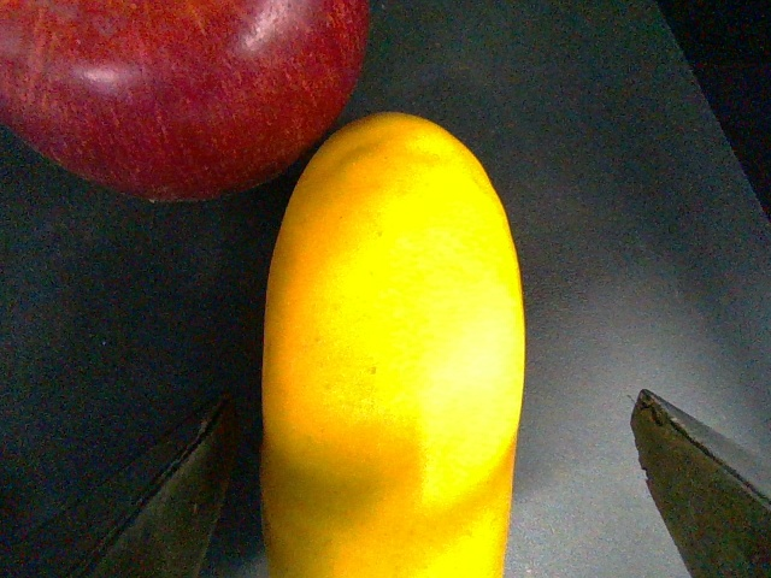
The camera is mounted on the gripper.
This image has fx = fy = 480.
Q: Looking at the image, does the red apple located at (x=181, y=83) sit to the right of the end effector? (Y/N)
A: N.
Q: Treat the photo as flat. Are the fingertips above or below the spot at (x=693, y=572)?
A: Above.
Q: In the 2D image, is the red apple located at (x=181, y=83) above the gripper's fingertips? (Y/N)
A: Y.
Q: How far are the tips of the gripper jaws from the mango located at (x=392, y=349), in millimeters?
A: About 27 millimeters.
